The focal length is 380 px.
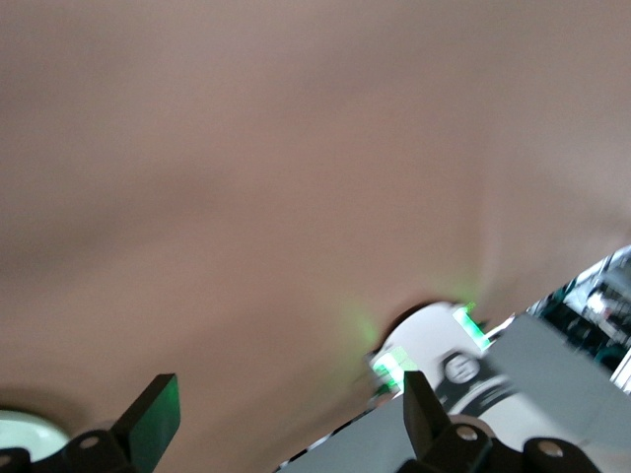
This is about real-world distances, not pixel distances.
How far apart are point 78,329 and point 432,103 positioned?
1.403 ft

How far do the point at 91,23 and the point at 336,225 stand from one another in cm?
28.9

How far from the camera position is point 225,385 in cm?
51.9

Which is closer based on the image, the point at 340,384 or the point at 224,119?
the point at 224,119

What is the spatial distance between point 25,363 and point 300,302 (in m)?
0.292

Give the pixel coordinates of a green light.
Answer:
(471,326)

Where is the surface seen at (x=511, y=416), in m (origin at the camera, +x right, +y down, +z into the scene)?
(0.256, 0.236, 0.500)

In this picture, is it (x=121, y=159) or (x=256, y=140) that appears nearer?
(x=121, y=159)

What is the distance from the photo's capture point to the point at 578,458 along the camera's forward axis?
0.302ft

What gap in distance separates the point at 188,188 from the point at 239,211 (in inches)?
2.17

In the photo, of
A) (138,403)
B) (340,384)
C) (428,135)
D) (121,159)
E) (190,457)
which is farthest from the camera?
(340,384)

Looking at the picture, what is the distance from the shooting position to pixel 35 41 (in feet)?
0.789

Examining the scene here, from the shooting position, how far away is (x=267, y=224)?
40.0 cm

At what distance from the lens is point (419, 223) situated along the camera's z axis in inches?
19.94

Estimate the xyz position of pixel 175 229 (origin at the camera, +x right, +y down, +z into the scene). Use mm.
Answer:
(-133, -8, 357)

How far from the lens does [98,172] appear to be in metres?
0.300

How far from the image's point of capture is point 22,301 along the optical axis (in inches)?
13.01

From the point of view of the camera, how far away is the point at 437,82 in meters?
0.392
